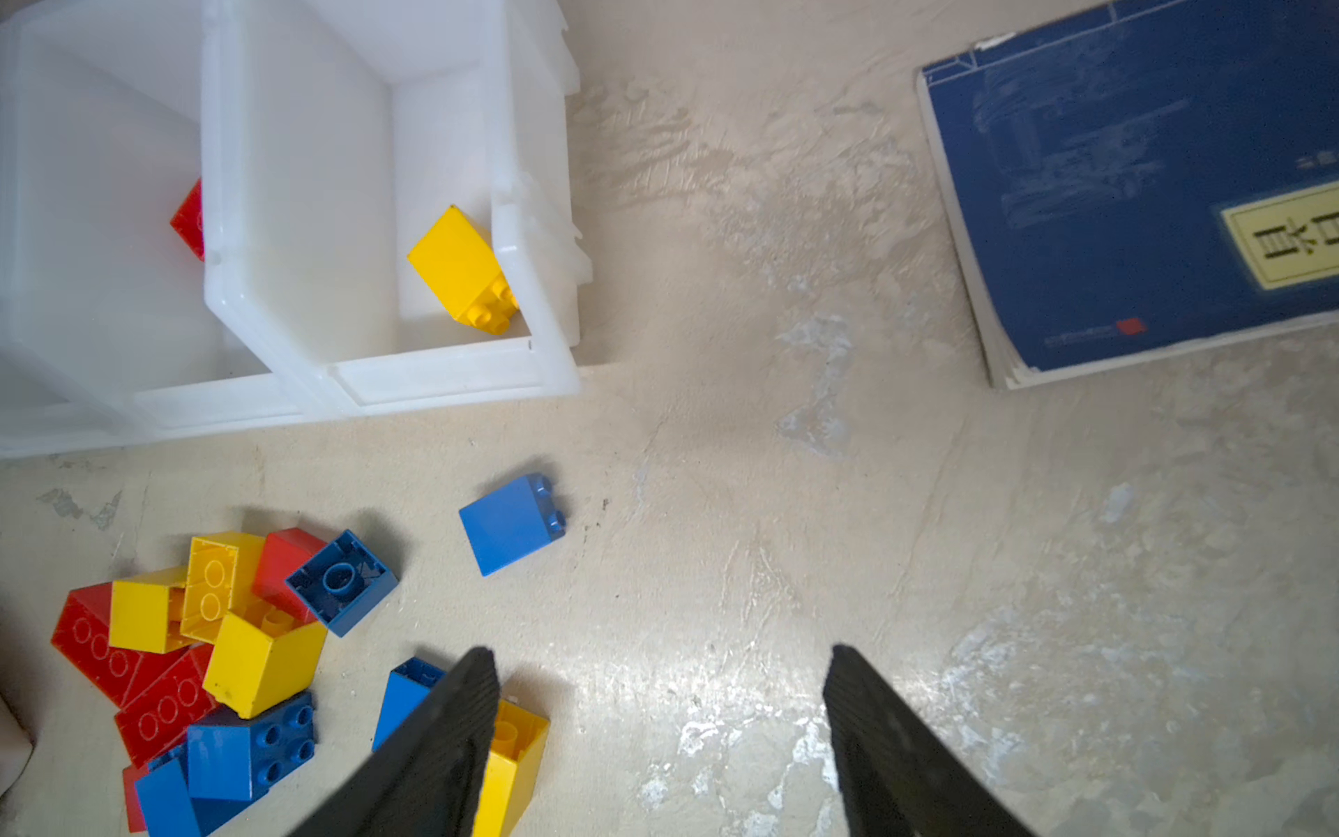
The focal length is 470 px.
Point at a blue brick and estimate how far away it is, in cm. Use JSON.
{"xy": [513, 521], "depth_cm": 21.6}
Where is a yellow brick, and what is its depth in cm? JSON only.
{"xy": [225, 556], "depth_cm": 24.9}
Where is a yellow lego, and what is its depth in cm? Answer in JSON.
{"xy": [146, 597], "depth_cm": 24.1}
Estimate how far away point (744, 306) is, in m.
0.214
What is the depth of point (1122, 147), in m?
0.174
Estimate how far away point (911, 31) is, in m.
0.204
